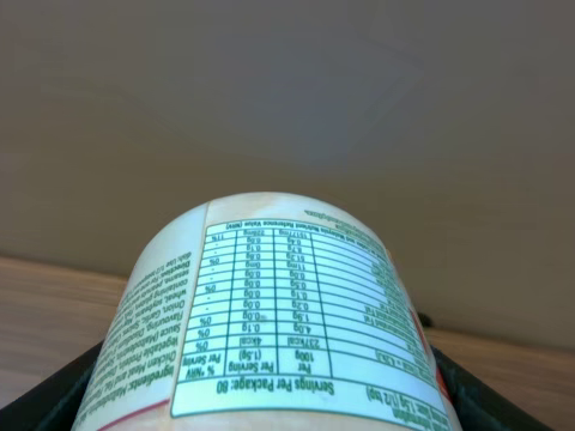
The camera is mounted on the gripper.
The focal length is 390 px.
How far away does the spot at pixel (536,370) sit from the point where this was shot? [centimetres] 30.8
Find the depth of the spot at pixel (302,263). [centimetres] 7.1
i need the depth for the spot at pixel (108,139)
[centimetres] 25.3
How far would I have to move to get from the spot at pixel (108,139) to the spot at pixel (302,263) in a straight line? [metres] 0.228
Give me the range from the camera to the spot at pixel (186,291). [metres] 0.067
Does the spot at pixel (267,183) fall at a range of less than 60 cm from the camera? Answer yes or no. yes
